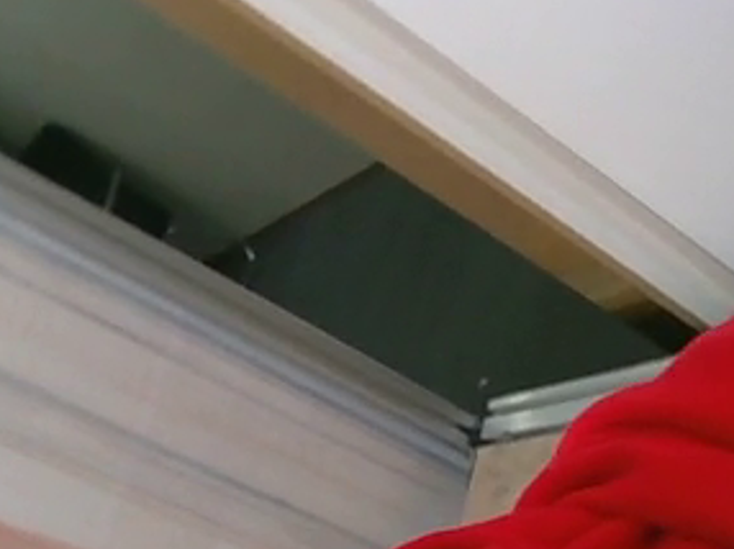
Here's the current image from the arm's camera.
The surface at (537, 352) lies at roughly 220.7 cm from the camera.
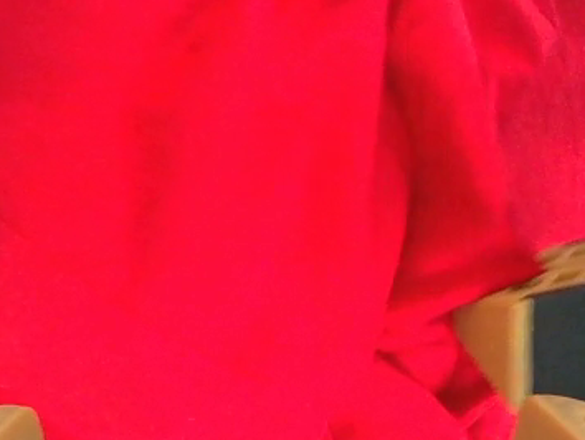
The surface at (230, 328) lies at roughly 20.8 cm from the camera.
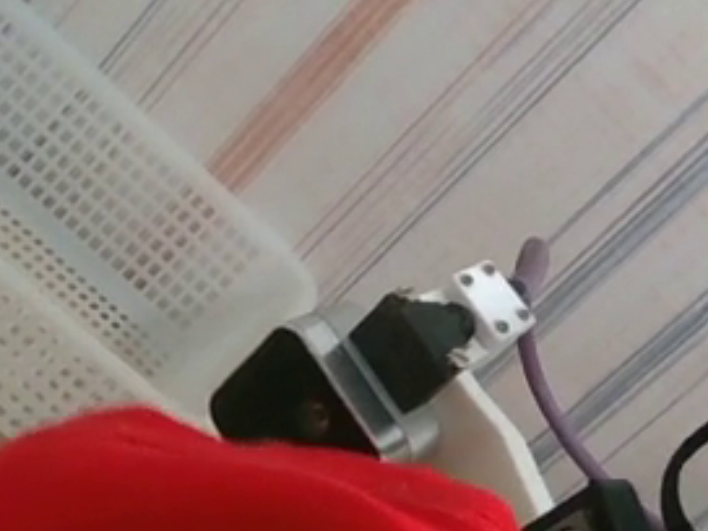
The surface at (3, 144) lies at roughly 72.5 cm from the camera.
